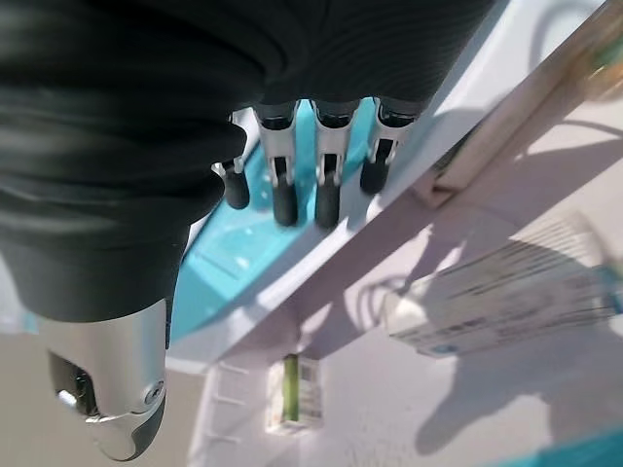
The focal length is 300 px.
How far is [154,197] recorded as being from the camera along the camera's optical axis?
5.0 cm

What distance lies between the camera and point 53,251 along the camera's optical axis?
4.7 centimetres

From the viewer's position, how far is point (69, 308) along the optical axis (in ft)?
0.173

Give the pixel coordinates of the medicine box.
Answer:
[507, 296]

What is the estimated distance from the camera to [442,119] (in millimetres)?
130

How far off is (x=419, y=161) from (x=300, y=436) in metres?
0.297

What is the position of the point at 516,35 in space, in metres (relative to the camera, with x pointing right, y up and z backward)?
(0.076, 0.074, -0.110)

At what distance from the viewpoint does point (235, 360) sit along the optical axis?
0.325 meters

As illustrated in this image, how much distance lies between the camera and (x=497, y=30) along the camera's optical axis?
10.9 centimetres

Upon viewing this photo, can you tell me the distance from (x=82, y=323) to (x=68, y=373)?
13 millimetres

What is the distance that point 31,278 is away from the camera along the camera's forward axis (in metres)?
0.050

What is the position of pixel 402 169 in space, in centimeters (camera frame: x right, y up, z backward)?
(4.6, 3.2, -14.5)

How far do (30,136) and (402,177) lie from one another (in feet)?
0.450

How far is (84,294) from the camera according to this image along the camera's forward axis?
0.052m
